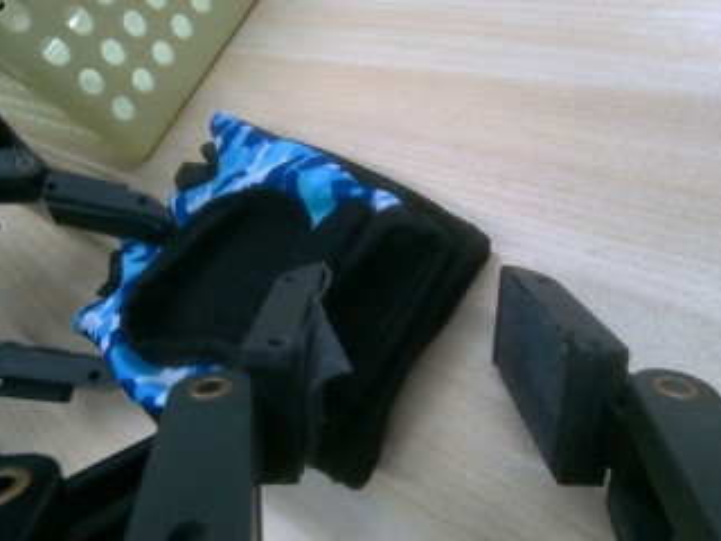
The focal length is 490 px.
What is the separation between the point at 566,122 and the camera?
0.14 meters

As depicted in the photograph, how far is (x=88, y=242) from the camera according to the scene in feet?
0.71

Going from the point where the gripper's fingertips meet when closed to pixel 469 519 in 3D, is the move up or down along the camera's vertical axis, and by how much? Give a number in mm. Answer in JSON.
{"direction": "down", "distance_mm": 46}

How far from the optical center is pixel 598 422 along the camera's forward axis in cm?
6.9

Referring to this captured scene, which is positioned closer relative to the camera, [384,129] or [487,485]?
[487,485]

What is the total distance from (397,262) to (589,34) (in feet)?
0.32

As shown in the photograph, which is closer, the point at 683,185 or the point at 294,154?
the point at 683,185

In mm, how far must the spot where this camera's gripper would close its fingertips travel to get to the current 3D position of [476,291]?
23

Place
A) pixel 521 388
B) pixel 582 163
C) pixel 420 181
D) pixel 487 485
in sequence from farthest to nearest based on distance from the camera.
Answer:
pixel 420 181
pixel 582 163
pixel 487 485
pixel 521 388

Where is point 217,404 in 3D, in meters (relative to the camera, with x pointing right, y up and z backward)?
(-0.018, -0.017, -0.062)

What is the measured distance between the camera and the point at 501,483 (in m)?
0.10

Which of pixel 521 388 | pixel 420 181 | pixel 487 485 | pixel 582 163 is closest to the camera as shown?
pixel 521 388

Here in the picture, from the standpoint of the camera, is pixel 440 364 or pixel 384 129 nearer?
pixel 440 364

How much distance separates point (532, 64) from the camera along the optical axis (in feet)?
0.49

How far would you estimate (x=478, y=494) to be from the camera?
105mm

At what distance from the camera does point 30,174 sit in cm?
14.9

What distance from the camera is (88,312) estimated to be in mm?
152

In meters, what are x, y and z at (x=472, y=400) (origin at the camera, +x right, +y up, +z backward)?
(0.026, -0.030, -0.114)

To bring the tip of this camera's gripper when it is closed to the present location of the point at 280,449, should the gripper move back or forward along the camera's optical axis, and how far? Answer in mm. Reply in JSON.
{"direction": "back", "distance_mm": 40}

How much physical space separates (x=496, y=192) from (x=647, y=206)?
0.04 meters

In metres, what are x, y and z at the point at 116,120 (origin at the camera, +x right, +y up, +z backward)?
(-0.102, 0.062, -0.204)

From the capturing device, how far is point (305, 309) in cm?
8.0

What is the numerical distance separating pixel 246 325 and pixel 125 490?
4.9 centimetres

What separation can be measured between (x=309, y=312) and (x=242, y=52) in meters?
0.18

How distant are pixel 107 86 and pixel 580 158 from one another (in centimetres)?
17.9

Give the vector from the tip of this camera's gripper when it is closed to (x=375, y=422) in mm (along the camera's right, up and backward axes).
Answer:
(-7, -30, -4)

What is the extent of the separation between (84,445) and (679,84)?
209mm
